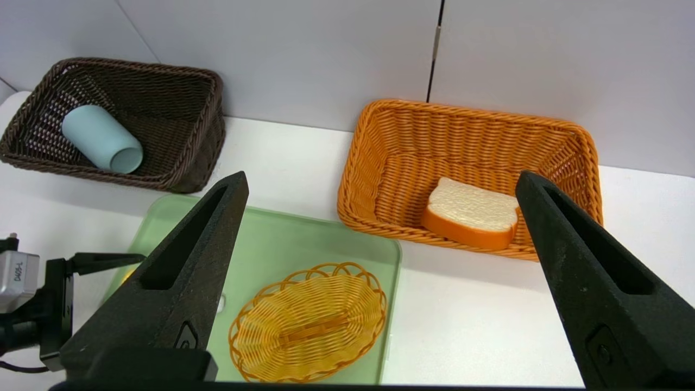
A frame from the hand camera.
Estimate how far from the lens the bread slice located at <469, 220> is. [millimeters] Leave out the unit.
380
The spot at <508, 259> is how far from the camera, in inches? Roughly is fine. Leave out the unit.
18
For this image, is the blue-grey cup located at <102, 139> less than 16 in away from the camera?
no
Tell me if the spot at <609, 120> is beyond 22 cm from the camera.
yes
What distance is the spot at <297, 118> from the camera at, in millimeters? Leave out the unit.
581
